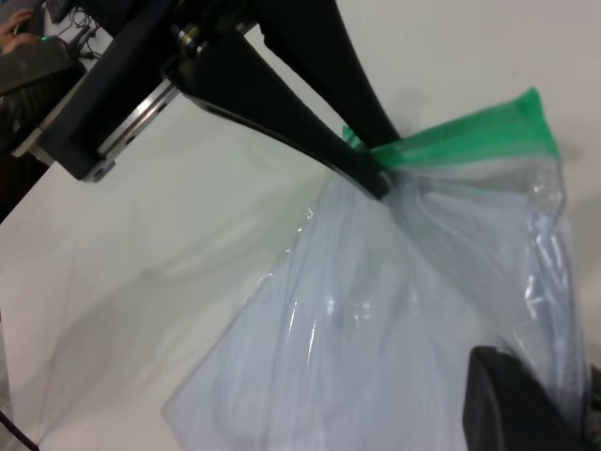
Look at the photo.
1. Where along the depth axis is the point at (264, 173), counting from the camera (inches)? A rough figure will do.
About 18 inches from the camera.
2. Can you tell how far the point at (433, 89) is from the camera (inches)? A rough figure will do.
About 15 inches from the camera.
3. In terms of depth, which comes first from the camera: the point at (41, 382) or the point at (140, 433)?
The point at (140, 433), it seems.
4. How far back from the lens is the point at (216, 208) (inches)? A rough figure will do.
Roughly 19 inches.
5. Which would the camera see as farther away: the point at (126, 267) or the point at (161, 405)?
The point at (126, 267), I'd say.
